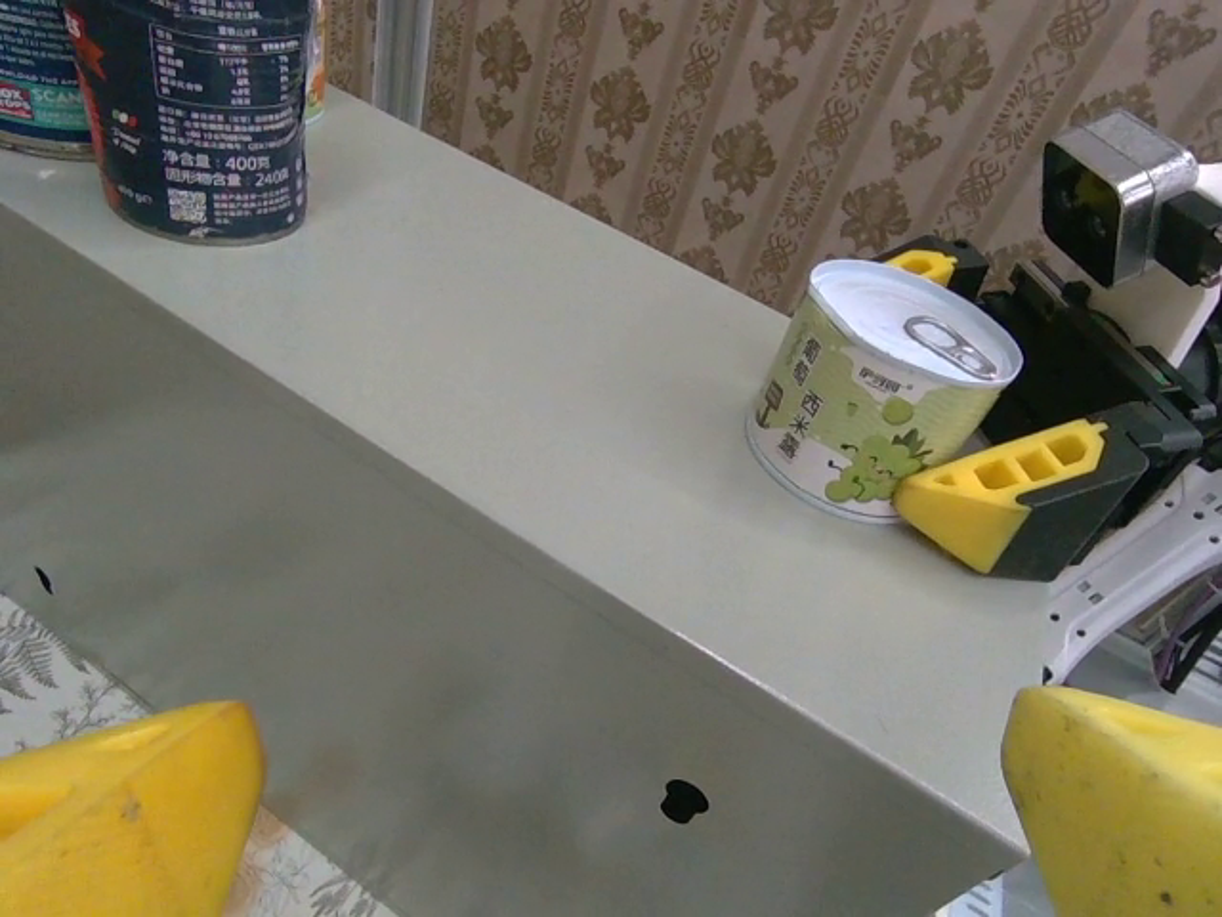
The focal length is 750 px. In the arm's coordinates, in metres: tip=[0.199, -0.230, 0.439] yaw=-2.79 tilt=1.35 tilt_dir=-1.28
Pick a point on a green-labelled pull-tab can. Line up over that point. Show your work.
Green-labelled pull-tab can: at (869, 392)
Spot straight below the gripper: below the picture
Offset right in the picture ≈ 0.085 m
Offset up in the picture ≈ 0.142 m
Picture right, in the arm's axes = (cos(yaw), sin(yaw)) = (cos(-2.79), sin(-2.79)) = (-0.939, -0.344)
Picture up, in the arm's axes = (-sin(yaw), cos(yaw)) = (0.344, -0.939)
Move = offset right * picture right + offset up * picture up = 0.085 * (-0.939, -0.344) + 0.142 * (0.344, -0.939) = (-0.031, -0.163) m
Target = tip + move = (0.199, -0.230) + (-0.031, -0.163) = (0.168, -0.393) m
Length of the move = sqrt((-0.031)^2 + (-0.163)^2) = 0.166 m
Lined up to begin with (within 0.02 m)? 0.166 >= 0.02, so no
